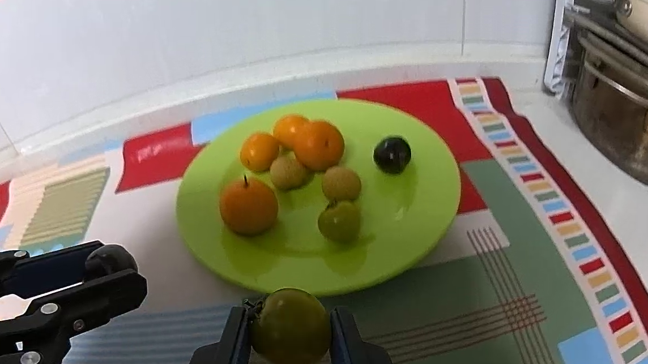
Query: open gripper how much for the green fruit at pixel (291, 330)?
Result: 2.5 centimeters
